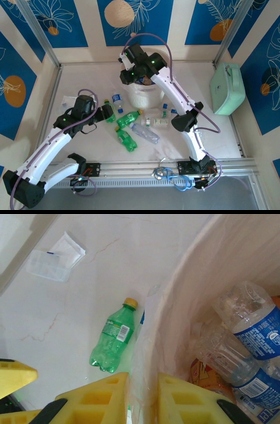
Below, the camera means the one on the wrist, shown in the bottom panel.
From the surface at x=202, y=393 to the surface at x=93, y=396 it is 45mm.
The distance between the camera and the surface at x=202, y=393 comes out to 68mm.
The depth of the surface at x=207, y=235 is 100mm.
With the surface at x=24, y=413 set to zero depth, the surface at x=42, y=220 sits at 348mm.
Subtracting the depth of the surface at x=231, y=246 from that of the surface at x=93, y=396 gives -63mm.
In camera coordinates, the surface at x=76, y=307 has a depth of 435mm.
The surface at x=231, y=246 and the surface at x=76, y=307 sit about 382mm from each other.
